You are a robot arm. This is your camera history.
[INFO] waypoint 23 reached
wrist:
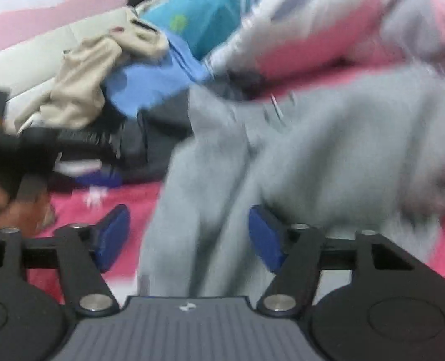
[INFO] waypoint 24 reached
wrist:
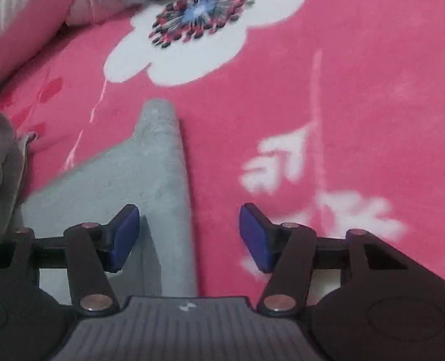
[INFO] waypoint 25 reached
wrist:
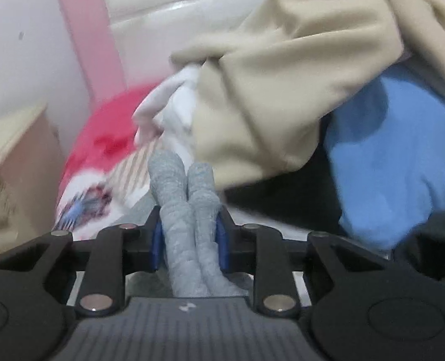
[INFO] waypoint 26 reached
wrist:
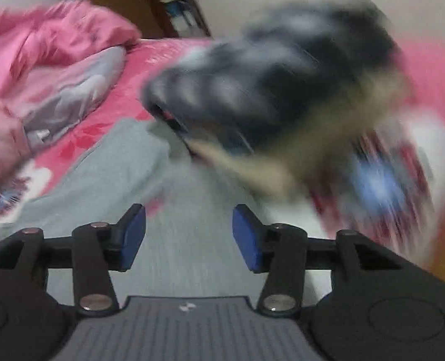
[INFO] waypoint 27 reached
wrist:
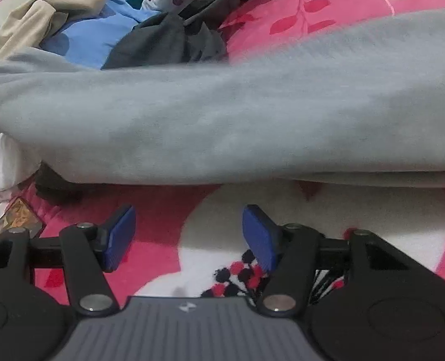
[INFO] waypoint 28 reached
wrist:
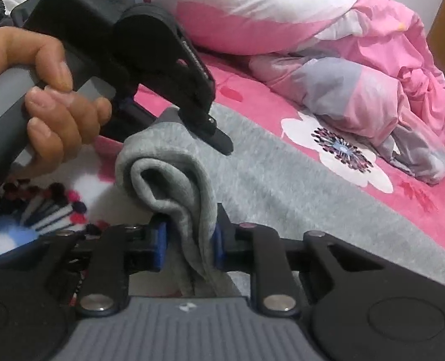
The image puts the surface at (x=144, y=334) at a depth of five centimetres.
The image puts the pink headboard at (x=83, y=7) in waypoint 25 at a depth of sixty-eight centimetres.
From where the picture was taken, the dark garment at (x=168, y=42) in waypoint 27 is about thirty-nine centimetres away.
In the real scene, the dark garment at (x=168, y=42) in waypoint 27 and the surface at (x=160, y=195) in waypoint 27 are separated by twenty-three centimetres, point to point.
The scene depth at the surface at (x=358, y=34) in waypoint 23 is forty-seven centimetres.
